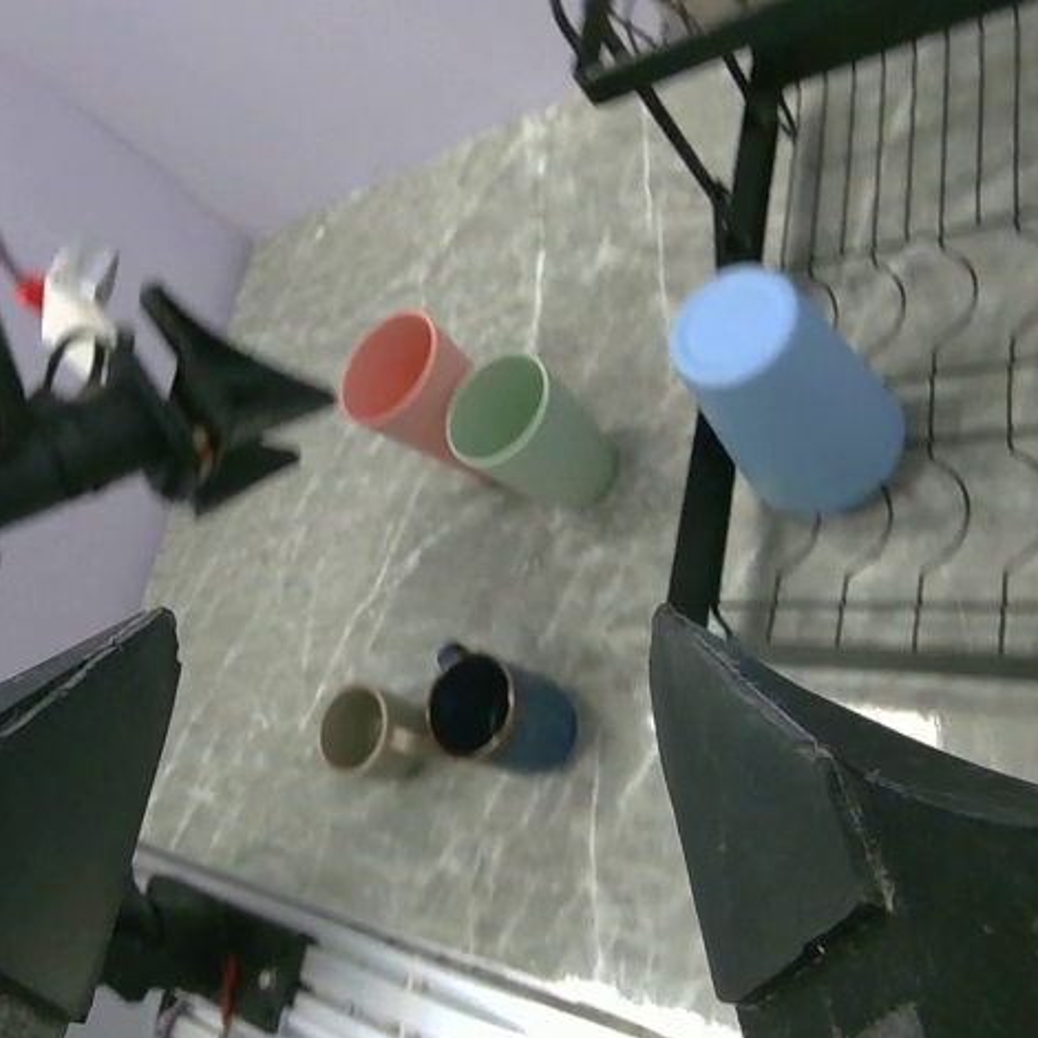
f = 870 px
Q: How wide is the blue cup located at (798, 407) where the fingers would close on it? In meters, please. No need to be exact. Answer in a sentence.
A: The physical width of the blue cup located at (798, 407) comes out to 0.07 m.
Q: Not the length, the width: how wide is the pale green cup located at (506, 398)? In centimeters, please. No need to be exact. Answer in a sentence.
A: In reality, the pale green cup located at (506, 398) is 7 cm wide.
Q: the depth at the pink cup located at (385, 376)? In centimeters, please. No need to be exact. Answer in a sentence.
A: The pink cup located at (385, 376) sits 63 cm from the camera.
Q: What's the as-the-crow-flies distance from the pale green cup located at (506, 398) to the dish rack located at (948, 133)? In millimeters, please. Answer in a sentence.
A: Going straight from the pale green cup located at (506, 398) to the dish rack located at (948, 133) covers 312 mm.
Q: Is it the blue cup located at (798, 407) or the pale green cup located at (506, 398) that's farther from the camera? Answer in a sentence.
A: Between the blue cup located at (798, 407) and the pale green cup located at (506, 398), the more distant from the lens is the pale green cup.
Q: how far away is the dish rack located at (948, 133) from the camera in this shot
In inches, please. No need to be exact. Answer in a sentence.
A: The range from the camera to the dish rack located at (948, 133) is 21 in.
